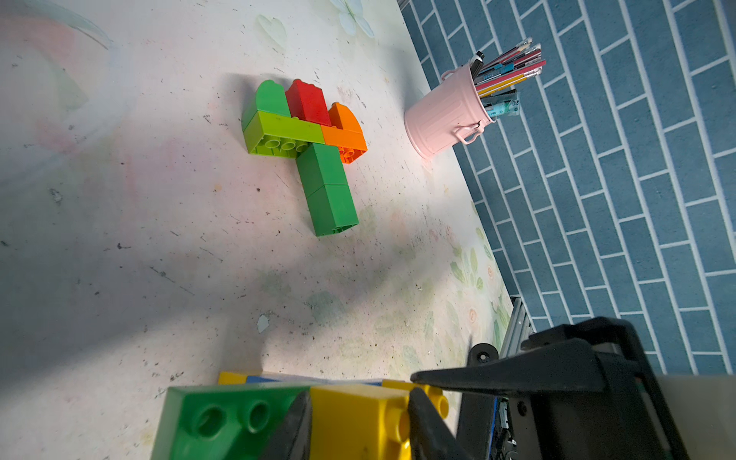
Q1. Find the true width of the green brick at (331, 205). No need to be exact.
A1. 4 centimetres

